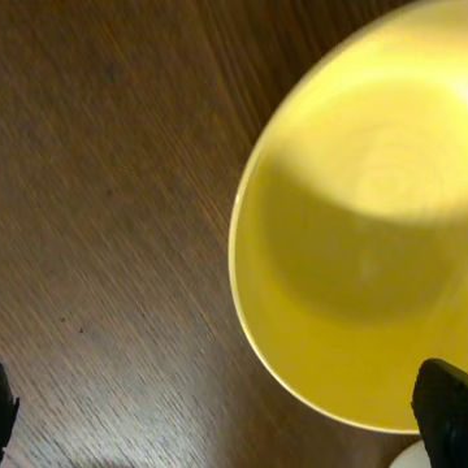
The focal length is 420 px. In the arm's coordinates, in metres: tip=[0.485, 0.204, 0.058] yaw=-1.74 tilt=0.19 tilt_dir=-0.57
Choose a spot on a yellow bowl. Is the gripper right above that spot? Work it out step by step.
Yellow bowl: at (432, 234)
Spot straight below the gripper: (203, 276)
Gap right in the image ≈ 0.084 m
Gap up in the image ≈ 0.017 m
Image right, in the arm's axes = (cos(yaw), sin(yaw)) = (cos(-1.74), sin(-1.74)) = (-0.168, -0.986)
Image up, in the arm's axes = (-sin(yaw), cos(yaw)) = (0.986, -0.168)
Move = gap right * image right + gap up * image up = 0.084 * (-0.168, -0.986) + 0.017 * (0.986, -0.168) = (0.003, -0.086) m
Goal = tip + move = (0.485, 0.204) + (0.003, -0.086) = (0.488, 0.118) m
Length of the move = sqrt(0.003^2 + (-0.086)^2) = 0.086 m
Lined up (within 0.02 m)? 0.086 >= 0.02, so no
